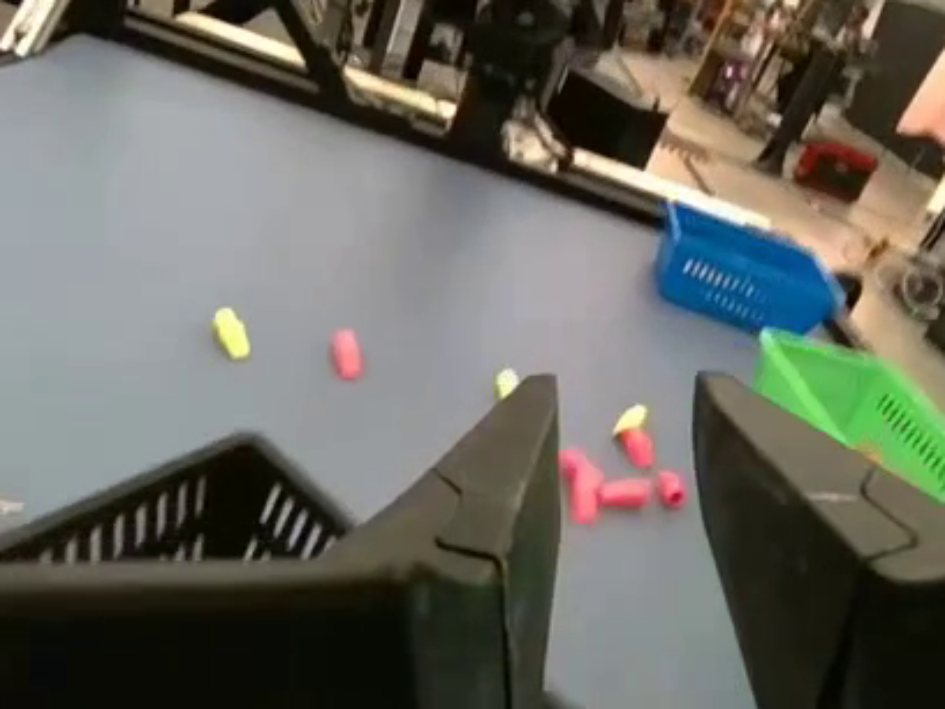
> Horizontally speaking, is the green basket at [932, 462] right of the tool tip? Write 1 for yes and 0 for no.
1
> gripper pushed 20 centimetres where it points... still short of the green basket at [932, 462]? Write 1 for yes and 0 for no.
1
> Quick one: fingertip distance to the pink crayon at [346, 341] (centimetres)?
30.6 centimetres
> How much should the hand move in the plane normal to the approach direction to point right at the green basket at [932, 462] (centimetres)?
right by 23.0 centimetres, down by 21.0 centimetres
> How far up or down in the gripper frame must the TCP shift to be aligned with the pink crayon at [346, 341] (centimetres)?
down by 10.7 centimetres
